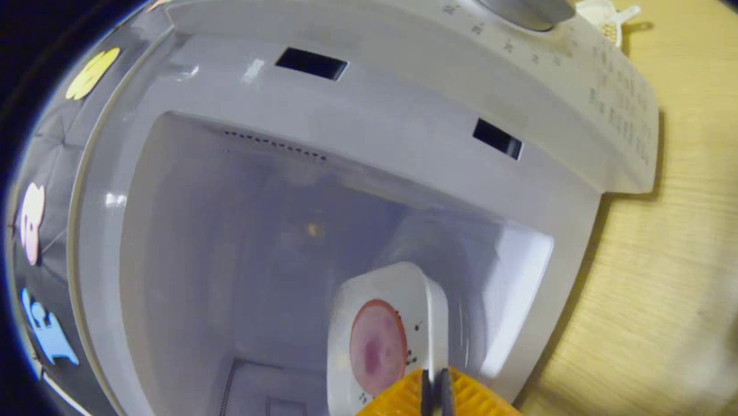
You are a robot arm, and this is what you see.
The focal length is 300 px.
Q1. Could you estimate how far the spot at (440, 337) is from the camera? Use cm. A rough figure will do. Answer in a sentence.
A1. The camera is separated from the spot at (440, 337) by 13 cm.

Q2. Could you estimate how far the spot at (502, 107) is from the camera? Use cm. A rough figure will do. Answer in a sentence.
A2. The camera is separated from the spot at (502, 107) by 10 cm.

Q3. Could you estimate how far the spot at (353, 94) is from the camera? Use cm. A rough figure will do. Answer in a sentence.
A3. The camera is separated from the spot at (353, 94) by 10 cm.

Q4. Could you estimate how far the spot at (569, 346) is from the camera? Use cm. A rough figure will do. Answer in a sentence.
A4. The camera is separated from the spot at (569, 346) by 12 cm.

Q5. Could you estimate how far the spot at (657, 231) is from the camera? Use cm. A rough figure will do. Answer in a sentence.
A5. The camera is separated from the spot at (657, 231) by 9 cm.

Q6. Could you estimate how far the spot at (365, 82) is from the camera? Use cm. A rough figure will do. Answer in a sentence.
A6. The camera is separated from the spot at (365, 82) by 10 cm.

